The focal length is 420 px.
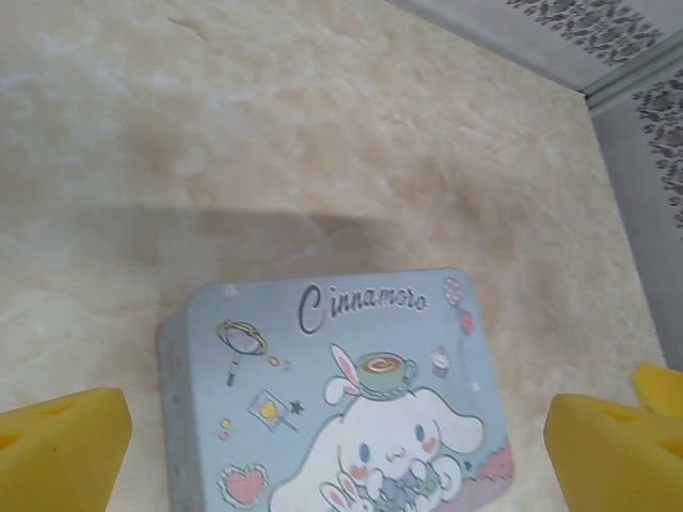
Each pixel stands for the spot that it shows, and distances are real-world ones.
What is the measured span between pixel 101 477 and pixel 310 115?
29.1 centimetres

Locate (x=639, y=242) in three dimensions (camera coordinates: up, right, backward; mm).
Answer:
(26, 467, -635)

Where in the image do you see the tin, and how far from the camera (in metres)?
(320, 362), 0.189 metres

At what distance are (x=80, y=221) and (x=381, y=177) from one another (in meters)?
0.223

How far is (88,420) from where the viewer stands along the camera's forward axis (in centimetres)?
8.0

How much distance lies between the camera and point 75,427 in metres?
0.076

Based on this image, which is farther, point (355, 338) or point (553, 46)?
point (553, 46)

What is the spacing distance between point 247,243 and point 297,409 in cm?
12.4

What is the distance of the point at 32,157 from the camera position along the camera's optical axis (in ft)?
0.711

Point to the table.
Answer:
(268,106)

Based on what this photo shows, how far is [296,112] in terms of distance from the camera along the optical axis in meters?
0.321

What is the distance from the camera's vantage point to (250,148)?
290 millimetres

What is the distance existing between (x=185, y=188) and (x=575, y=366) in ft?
1.349

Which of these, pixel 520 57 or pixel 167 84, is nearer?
pixel 167 84

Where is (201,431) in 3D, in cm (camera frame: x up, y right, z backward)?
(-6.4, -4.9, -15.5)

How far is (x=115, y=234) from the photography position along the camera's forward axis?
22.8cm

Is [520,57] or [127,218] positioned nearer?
[127,218]

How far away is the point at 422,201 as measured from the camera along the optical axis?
371 mm

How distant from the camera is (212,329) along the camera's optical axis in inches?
6.57
